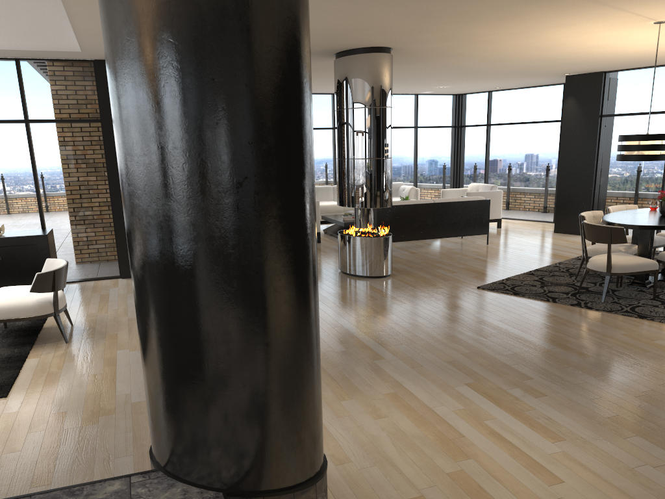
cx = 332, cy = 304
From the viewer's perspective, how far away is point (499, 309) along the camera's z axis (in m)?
5.82

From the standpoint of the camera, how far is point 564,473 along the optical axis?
291 centimetres

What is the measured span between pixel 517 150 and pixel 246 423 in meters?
11.5

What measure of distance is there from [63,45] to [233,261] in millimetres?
5637

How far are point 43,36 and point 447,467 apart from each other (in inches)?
247

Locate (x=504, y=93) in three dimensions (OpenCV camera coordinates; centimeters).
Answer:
(368, -452, 1227)

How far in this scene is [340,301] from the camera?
6269mm

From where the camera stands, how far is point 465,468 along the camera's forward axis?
9.76 feet

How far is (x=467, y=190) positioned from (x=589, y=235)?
6.22 metres

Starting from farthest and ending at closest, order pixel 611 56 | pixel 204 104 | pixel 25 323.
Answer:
pixel 611 56
pixel 25 323
pixel 204 104

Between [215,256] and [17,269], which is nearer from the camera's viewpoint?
[215,256]

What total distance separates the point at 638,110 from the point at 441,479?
875 cm

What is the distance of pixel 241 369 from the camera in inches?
89.8

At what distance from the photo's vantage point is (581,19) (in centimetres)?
544

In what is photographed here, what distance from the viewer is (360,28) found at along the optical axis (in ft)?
18.3

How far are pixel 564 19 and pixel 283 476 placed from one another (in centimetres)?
510

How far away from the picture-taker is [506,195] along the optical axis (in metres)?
12.7

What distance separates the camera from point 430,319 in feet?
18.1

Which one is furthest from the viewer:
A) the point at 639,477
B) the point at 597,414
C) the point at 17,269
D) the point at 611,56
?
the point at 611,56

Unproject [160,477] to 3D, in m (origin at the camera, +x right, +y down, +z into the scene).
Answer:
(-0.77, 0.77, 2.56)

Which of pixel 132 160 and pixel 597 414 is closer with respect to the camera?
pixel 132 160

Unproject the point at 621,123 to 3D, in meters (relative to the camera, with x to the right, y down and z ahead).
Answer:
(4.79, -3.01, 9.52)

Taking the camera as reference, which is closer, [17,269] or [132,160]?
[132,160]
